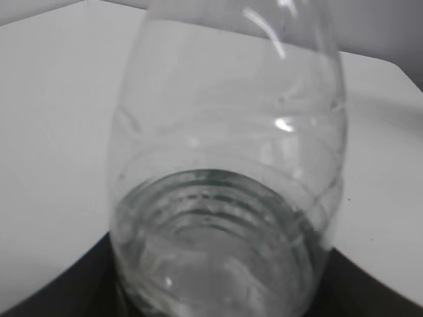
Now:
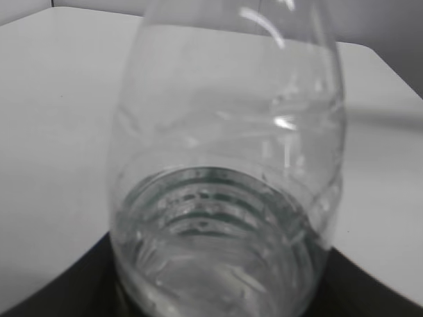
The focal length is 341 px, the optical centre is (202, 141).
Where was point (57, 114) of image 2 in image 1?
[91, 103]
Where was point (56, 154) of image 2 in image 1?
[91, 140]
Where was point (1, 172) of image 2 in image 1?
[39, 152]
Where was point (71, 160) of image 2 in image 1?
[104, 147]
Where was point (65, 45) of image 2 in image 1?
[98, 38]
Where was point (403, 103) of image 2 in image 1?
out of view
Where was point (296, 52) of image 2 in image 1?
[322, 63]
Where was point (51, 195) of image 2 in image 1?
[87, 179]
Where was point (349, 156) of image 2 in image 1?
[372, 169]
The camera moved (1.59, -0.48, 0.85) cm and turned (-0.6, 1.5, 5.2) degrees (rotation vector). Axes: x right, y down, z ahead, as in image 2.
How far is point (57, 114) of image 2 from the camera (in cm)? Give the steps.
In image 1: (91, 103)
Lens distortion: small
Corrected for the turn = (91, 103) rotated by (0.6, -1.5, -5.2) degrees = (78, 110)
Parallax in x = 78 - 57 = 21 px
Pixels from centre = 78 - 202 = -124 px
Depth = (focal length × move right - pixels from centre × move ahead) / parallax = (341 × 1.59 - (-124) × 0.85) / 21 = (542.19 - (-105.4)) / 21 = 647.59 / 21 = 30.8 cm
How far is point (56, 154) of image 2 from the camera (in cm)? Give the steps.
In image 1: (91, 140)
Lens distortion: small
Corrected for the turn = (91, 140) rotated by (0.6, -1.5, -5.2) degrees = (81, 147)
Parallax in x = 81 - 56 = 25 px
Pixels from centre = 81 - 202 = -121 px
Depth = (focal length × move right - pixels from centre × move ahead) / parallax = (341 × 1.59 - (-121) × 0.85) / 25 = (542.19 - (-102.85)) / 25 = 645.04 / 25 = 25.8 cm
